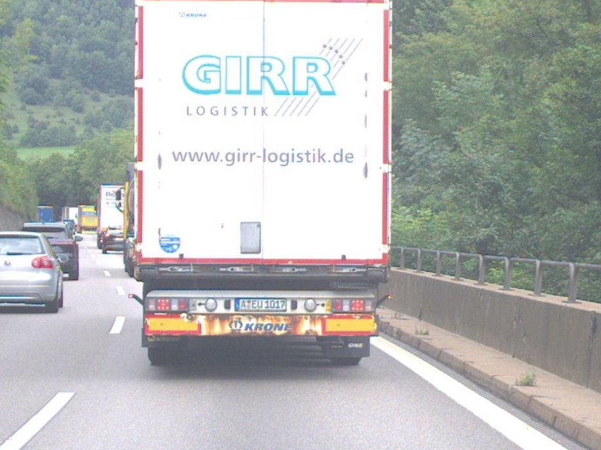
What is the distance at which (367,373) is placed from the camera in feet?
78.8

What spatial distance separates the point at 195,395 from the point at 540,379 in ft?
10.9

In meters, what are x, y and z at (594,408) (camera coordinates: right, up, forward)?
(2.34, -1.45, 17.68)

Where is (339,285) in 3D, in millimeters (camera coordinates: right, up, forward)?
(402, -612, 22773)

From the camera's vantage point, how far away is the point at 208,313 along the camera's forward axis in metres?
21.7

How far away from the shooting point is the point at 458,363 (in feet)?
84.4

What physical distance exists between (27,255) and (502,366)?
659 inches

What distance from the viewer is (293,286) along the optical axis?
82.9 feet

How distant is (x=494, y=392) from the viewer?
21.3 metres

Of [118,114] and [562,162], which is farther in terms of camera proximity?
[562,162]

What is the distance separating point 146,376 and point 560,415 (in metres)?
6.86

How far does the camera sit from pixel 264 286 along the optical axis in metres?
25.3

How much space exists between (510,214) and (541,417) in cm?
3827

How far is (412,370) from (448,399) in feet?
13.9

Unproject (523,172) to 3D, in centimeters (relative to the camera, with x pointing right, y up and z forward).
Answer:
(576, 136, 5747)

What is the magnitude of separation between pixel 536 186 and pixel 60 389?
37.8m

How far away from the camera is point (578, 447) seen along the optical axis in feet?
52.5

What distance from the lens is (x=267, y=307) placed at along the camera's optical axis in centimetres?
2180

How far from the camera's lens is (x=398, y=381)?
22.8 m
